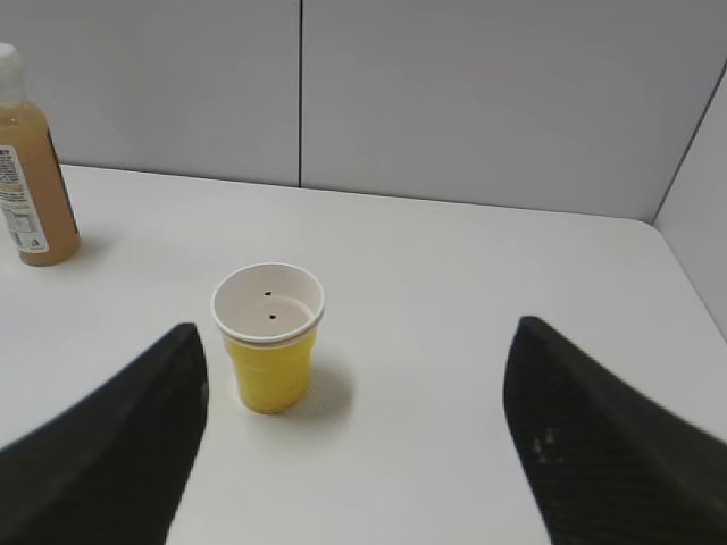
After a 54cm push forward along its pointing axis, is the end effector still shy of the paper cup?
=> No
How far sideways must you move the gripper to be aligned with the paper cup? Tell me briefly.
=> 5.9cm left or so.
